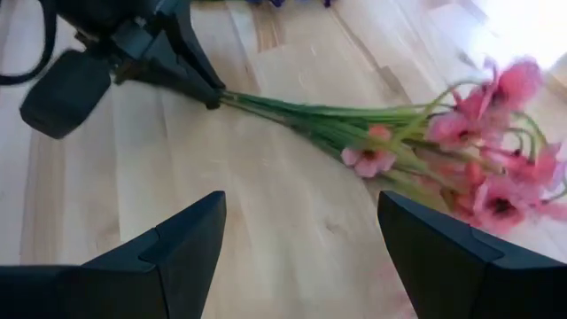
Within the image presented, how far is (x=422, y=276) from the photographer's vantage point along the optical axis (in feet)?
0.267

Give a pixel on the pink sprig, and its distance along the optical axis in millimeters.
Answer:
(416,145), 194 millimeters

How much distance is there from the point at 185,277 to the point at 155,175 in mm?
175

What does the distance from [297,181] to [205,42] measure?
0.181 m

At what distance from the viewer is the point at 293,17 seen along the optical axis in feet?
0.959

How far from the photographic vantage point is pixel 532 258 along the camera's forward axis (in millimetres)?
61

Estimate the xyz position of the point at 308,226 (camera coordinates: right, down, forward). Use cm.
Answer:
(1.8, 4.7, 19.4)

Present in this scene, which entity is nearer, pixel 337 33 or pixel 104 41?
pixel 104 41

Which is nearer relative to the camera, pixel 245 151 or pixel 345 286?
pixel 345 286

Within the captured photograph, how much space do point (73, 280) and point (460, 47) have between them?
30.1 centimetres

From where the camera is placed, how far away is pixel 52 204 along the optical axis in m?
0.226

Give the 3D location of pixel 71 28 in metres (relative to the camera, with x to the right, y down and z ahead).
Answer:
(-0.244, -0.148, 0.329)

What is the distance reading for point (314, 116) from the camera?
0.229m

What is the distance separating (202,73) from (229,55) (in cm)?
4.8

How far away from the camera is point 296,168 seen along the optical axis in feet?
0.704

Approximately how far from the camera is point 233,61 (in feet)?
0.898

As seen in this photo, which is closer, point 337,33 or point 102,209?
point 102,209

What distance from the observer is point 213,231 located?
8.7 centimetres
